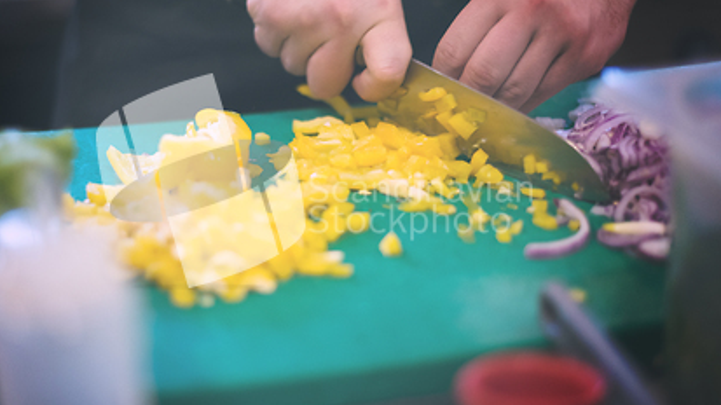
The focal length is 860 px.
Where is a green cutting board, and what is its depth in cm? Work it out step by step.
Location: (369, 311)
Opposite edges: (149, 332), (662, 274)
Apparent size = √((662 - 149)² + (332 - 274)²) = 516 px
Actual size ≈ 31.8 cm
Depth = focal length · actual size / apparent size = 860 · 31.8 / 516 = 53.0 cm
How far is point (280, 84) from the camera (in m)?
1.042
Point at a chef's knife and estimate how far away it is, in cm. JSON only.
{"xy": [491, 128], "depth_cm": 73.9}
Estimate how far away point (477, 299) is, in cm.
56.1
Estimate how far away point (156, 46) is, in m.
1.027
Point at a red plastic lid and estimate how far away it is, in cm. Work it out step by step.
Location: (531, 395)
Opposite edges: (456, 388), (601, 400)
Apparent size = √((601 - 456)² + (400 - 388)²) = 145 px
Actual size ≈ 7.0 cm
Depth = focal length · actual size / apparent size = 860 · 7.0 / 145 = 41.5 cm
